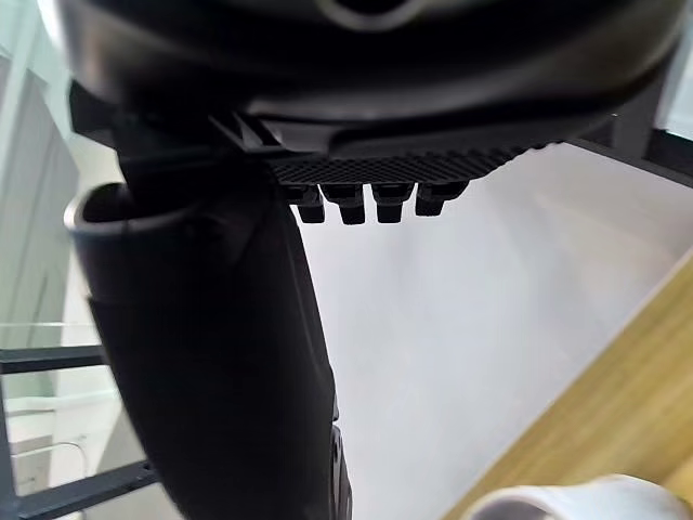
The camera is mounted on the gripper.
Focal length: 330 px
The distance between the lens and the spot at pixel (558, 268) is 0.25 metres.
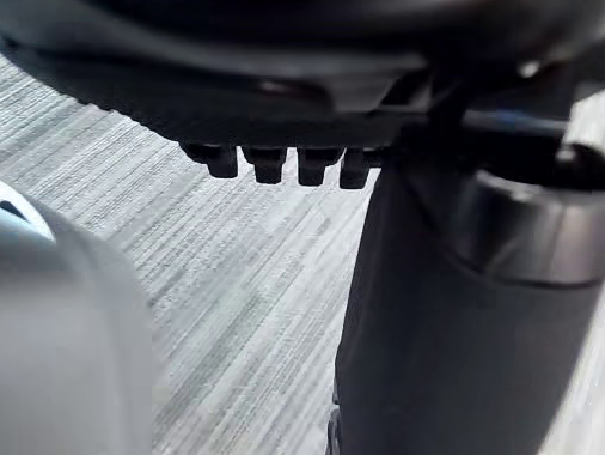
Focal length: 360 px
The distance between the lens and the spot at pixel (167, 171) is 0.54 metres.
